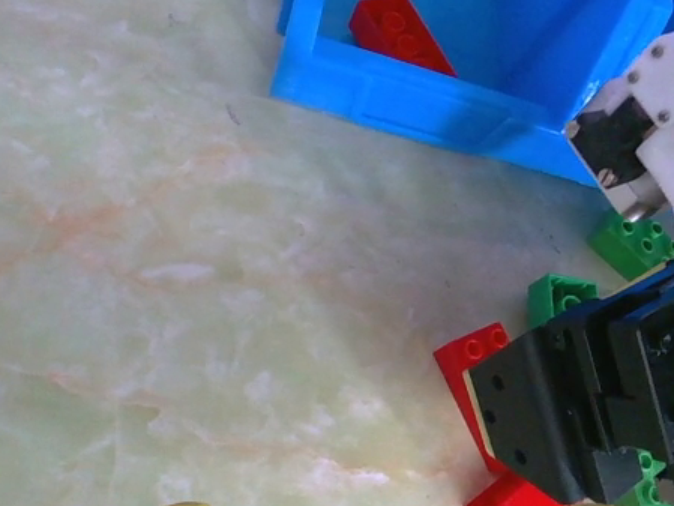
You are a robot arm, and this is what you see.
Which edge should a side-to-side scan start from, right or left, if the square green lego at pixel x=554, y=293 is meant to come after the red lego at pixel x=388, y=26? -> Left
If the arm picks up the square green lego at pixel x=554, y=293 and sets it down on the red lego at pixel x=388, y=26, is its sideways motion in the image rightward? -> No
